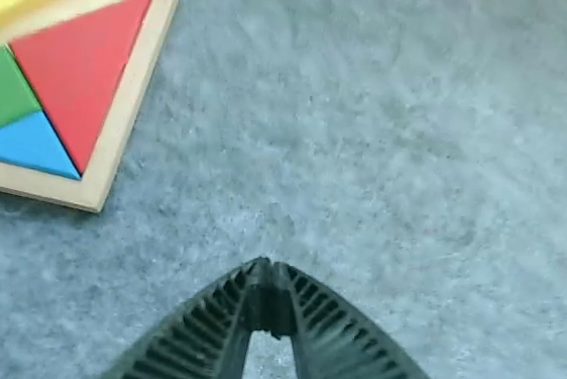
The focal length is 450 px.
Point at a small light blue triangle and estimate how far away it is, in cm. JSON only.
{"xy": [28, 144], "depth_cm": 18.5}
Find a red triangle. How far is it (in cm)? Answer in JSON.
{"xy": [73, 61], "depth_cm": 20.0}
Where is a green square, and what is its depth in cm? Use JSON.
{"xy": [1, 98], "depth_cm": 18.8}
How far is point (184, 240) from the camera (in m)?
0.20
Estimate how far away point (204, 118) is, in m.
0.21
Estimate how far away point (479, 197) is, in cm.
22.8
